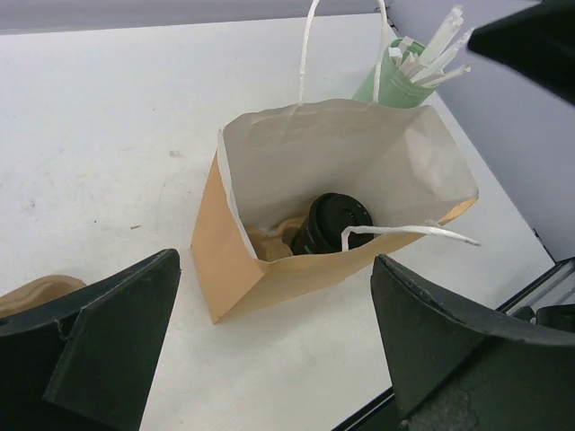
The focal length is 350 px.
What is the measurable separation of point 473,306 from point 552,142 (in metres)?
0.796

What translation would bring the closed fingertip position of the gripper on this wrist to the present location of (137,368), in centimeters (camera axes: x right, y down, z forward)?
(-4.1, 3.0, -3.9)

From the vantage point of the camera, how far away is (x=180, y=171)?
1.723ft

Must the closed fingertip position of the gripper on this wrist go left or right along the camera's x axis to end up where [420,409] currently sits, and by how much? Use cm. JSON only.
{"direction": "right", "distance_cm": 4.1}

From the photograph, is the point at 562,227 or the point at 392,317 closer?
the point at 392,317

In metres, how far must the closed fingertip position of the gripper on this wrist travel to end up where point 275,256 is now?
0.317

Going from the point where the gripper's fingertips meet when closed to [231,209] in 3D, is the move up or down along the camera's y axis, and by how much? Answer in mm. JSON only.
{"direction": "up", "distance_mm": 24}

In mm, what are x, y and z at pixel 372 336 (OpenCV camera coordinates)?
(128, 173, 521)

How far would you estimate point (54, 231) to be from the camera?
17.24 inches

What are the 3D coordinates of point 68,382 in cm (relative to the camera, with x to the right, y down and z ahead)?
(-4.7, 3.5, 7.5)

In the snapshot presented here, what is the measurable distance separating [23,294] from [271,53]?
0.571 metres

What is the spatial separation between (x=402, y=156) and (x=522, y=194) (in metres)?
0.561

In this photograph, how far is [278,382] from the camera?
453 millimetres

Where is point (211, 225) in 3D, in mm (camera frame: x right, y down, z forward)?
(-71, 6, 340)

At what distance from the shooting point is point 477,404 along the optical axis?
0.219 feet

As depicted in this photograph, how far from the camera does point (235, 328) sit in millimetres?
463

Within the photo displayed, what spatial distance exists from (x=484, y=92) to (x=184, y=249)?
725 mm

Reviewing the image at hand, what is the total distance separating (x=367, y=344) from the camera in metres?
0.514

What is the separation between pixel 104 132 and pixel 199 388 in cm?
37.8

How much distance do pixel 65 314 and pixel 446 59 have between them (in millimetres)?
642

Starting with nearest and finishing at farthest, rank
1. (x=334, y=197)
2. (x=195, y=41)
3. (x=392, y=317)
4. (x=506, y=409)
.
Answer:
(x=506, y=409) → (x=392, y=317) → (x=334, y=197) → (x=195, y=41)

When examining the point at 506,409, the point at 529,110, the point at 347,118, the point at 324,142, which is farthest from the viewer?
the point at 529,110

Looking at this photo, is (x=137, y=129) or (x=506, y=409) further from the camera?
(x=137, y=129)

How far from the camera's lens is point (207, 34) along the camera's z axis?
0.651m

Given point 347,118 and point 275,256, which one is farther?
point 275,256

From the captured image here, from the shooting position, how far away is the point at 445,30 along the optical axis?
55.6 centimetres

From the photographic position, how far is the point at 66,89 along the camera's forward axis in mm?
518
